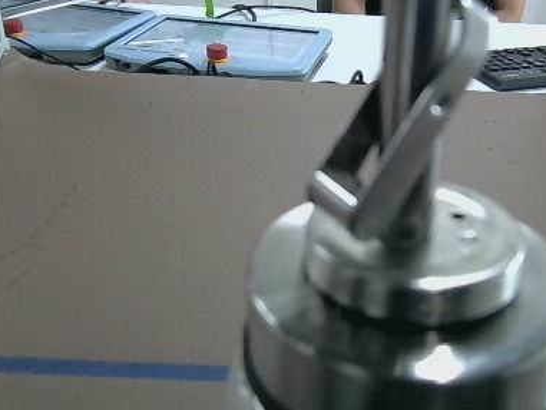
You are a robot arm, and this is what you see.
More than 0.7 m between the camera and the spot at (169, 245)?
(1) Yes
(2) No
(2) No
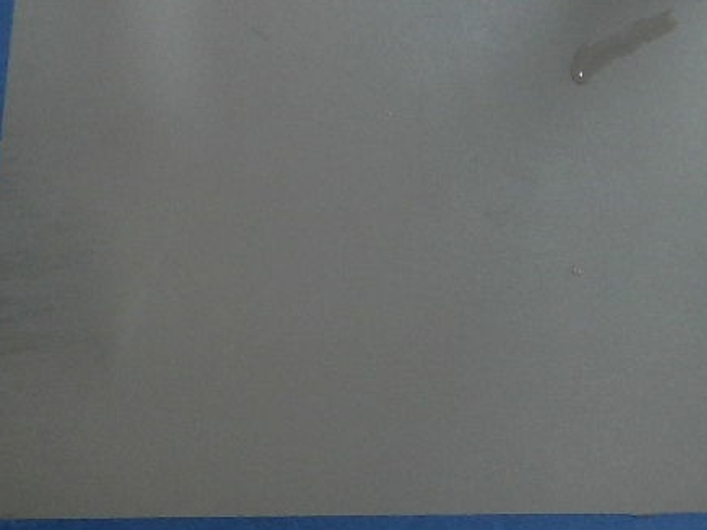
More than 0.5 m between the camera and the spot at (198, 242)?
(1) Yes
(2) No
(2) No
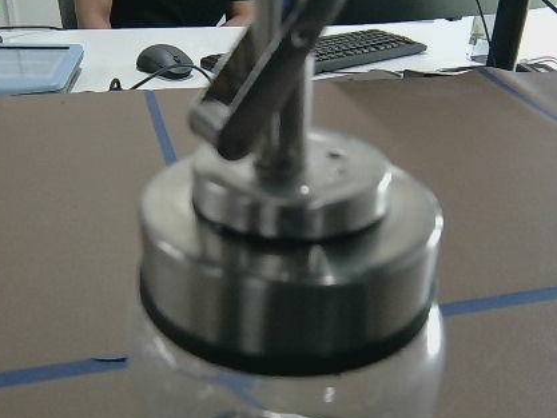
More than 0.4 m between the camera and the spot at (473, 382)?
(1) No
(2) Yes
(1) No
